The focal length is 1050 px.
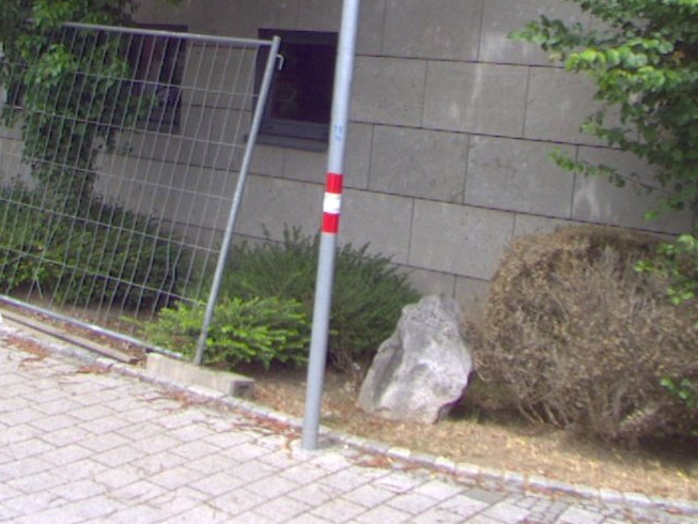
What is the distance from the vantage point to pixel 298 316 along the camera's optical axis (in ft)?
21.1

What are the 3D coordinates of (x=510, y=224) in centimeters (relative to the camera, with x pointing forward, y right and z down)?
(761, 113, -27)

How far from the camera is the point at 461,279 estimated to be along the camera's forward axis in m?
7.83

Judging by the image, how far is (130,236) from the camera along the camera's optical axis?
7729 mm

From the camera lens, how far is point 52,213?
7419 millimetres

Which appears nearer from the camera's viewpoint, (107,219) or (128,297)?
(128,297)

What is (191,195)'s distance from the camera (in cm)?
908

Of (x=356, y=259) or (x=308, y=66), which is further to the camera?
(x=308, y=66)

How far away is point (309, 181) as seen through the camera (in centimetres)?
844

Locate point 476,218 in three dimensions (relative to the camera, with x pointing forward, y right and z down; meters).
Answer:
(7.74, 0.91, -0.31)

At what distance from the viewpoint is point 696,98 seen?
5.11 m

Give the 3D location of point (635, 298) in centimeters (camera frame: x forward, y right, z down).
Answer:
(548, 143, 17)

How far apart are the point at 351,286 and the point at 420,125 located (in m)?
1.63

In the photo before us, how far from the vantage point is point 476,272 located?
775 cm

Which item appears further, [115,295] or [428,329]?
[115,295]

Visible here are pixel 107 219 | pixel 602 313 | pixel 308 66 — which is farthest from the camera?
pixel 308 66

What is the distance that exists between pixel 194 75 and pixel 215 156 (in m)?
0.73

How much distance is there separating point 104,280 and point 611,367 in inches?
147

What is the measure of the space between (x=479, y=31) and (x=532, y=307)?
269 centimetres

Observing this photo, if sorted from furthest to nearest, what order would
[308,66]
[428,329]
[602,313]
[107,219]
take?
[308,66] > [107,219] > [428,329] > [602,313]

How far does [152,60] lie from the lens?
34.4 ft

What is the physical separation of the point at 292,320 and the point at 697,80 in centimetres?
257

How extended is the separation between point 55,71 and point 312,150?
94.8 inches
